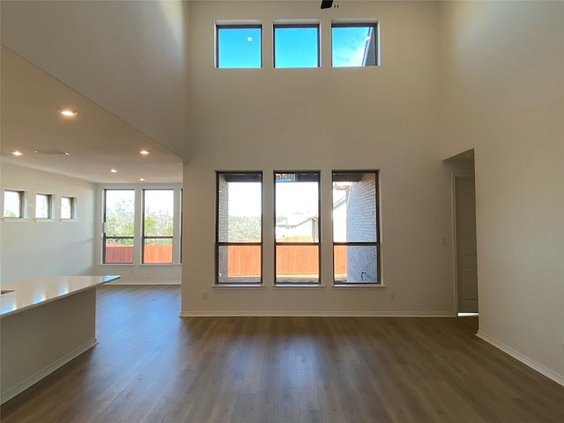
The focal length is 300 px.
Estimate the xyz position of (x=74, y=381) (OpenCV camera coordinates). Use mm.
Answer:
(-1931, 1578, 2770)

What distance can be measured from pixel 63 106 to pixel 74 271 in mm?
5752

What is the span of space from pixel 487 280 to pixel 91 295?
498cm

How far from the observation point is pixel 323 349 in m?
3.48

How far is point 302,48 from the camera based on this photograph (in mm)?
5199

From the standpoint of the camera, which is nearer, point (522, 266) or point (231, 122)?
point (522, 266)

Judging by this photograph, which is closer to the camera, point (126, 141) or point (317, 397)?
point (317, 397)

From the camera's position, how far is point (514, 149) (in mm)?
3334

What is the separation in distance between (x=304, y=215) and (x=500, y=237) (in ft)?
8.94

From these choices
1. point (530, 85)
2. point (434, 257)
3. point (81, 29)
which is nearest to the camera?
point (81, 29)

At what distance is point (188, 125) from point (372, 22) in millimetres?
3651

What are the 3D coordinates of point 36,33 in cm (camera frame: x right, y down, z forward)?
(-158, -115, 192)

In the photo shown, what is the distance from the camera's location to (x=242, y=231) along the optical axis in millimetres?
5129

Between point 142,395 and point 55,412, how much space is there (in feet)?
1.98

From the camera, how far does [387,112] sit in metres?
4.97

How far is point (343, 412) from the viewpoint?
2283 mm

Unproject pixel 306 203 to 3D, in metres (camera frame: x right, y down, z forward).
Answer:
(0.42, -0.14, 5.14)

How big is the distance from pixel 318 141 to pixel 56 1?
364 centimetres

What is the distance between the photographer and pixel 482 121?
386 centimetres

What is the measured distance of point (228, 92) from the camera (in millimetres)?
5035

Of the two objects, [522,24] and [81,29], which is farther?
[522,24]

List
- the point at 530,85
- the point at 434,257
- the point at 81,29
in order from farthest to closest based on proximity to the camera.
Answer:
1. the point at 434,257
2. the point at 530,85
3. the point at 81,29

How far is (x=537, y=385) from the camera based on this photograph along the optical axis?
8.82 ft
